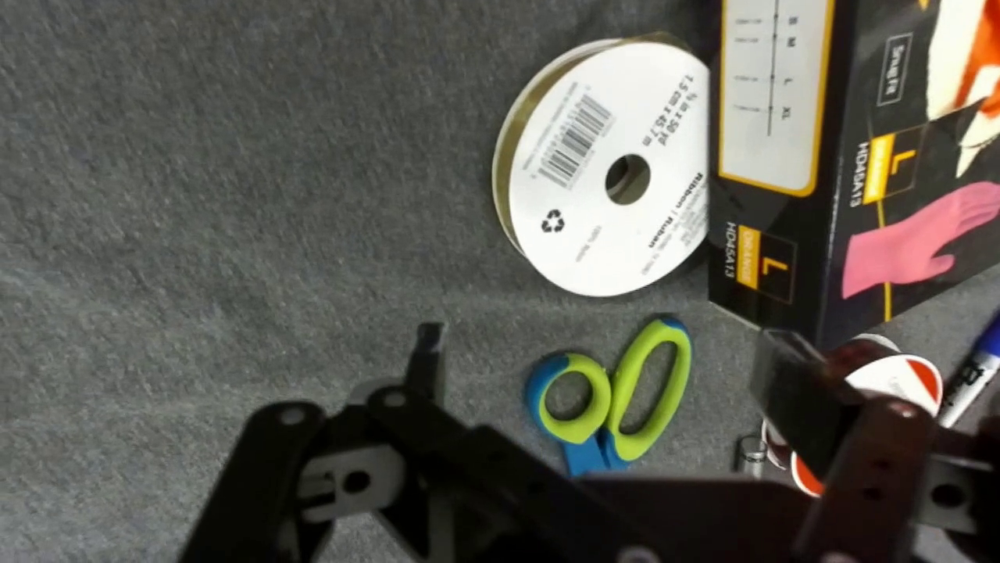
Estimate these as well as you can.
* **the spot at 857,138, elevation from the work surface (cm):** 7
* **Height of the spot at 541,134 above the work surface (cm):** 2
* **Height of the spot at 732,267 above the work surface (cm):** 3
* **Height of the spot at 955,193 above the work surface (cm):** 7
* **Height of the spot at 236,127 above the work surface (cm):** 0
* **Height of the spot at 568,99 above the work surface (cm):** 2
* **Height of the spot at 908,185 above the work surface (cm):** 7
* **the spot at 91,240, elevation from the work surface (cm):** 0
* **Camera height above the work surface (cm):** 22
